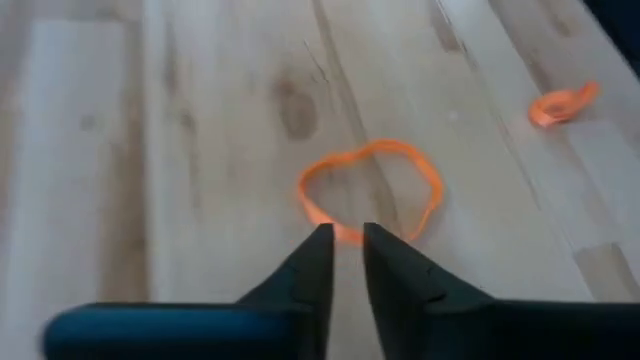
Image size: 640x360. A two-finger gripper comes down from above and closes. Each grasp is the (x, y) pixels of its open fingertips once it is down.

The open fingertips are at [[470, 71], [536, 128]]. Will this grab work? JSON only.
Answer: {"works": false, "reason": "misses"}

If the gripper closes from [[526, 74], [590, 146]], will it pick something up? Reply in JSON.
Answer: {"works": true}

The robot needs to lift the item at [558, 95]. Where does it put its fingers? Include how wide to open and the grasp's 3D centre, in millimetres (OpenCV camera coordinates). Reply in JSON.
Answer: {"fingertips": [[509, 115], [606, 102]], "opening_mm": 79, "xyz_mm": [140, -44, 188]}

